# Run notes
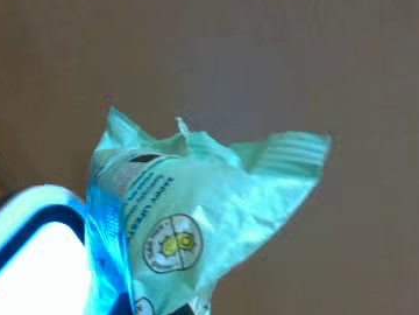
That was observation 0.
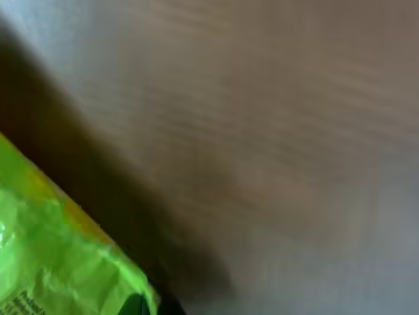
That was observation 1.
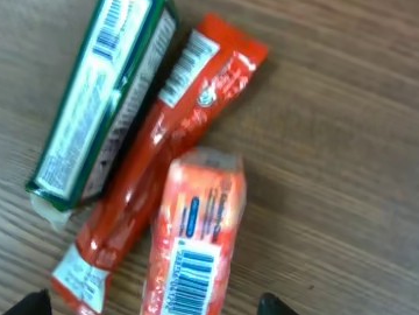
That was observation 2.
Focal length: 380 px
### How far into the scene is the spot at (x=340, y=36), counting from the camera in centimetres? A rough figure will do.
17 centimeters.

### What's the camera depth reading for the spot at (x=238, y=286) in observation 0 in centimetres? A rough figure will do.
24 centimeters.

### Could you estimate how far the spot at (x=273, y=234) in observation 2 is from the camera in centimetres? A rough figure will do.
18 centimeters.

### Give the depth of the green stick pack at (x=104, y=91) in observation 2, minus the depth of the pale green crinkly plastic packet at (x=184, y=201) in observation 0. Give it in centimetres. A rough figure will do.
6 centimeters.

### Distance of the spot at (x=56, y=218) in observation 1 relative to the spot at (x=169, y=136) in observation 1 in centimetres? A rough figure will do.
3 centimeters.

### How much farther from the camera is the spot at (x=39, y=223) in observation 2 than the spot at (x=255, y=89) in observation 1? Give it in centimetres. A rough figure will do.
10 centimeters.

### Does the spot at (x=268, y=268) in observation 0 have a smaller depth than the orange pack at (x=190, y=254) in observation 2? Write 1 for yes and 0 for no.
0

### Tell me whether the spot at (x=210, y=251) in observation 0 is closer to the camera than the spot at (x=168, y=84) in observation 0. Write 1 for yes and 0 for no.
1

